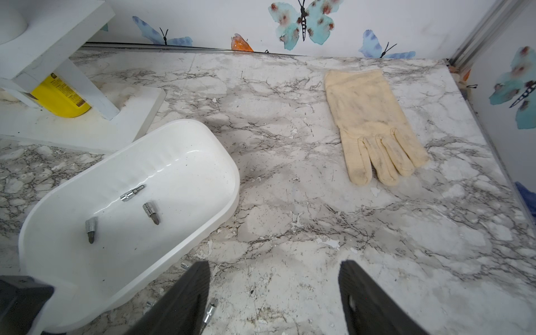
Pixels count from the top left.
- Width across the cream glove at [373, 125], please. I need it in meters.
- 0.132 meters.
